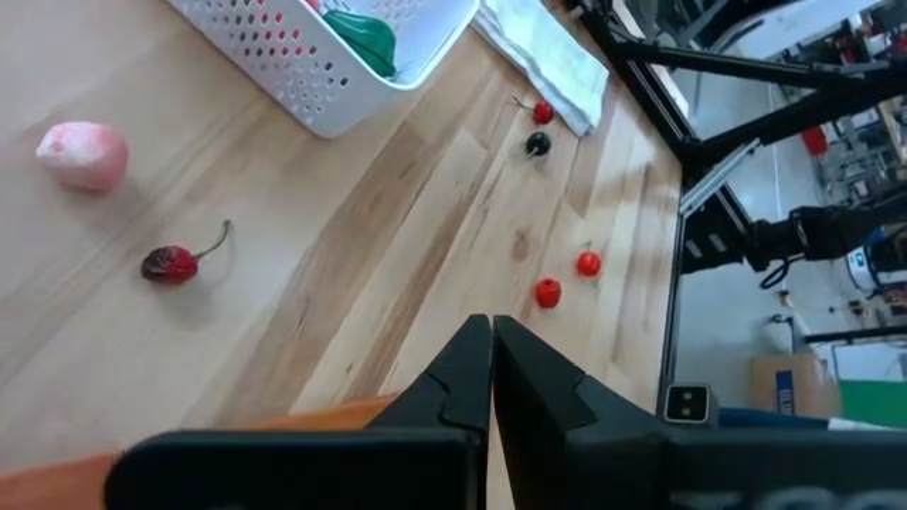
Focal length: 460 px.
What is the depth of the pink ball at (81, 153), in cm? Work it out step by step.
True size ≈ 2.9 cm
Endpoints: (75, 186), (88, 122)
Apparent size = √((88 − 75)² + (186 − 122)²) = 65 px
Distance from the camera = focal length × true size ÷ apparent size = 460 × 2.9 ÷ 65 = 20.5 cm
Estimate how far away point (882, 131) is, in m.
4.876
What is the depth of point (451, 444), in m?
0.034
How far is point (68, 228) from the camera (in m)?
0.205
